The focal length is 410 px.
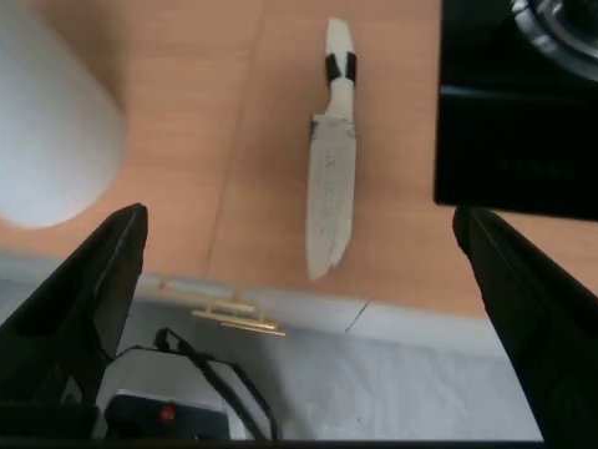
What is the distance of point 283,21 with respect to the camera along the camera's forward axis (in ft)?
1.510

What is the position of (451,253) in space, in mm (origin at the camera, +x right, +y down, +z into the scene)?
(134, 26, 368)

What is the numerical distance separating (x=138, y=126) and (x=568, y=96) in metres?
0.437

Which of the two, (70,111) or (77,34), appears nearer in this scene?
(70,111)

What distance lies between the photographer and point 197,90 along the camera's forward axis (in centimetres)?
43.5

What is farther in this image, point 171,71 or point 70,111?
point 171,71

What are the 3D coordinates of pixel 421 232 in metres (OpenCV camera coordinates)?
(0.110, 0.007, 0.374)

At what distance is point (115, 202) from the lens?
396mm

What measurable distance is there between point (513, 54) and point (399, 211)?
213 mm

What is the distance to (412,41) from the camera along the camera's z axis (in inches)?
17.36

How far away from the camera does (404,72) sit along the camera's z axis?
428mm

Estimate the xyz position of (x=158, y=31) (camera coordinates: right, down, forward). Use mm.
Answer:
(-166, -228, 466)

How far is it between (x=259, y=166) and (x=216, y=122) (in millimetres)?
71

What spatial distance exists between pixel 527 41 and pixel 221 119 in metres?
0.328

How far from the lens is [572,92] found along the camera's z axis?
1.349ft

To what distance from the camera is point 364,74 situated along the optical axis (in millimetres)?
430

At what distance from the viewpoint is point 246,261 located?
373 millimetres

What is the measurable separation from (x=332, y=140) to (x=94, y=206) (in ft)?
0.803

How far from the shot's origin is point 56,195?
347 millimetres

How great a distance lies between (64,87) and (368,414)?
0.989 meters
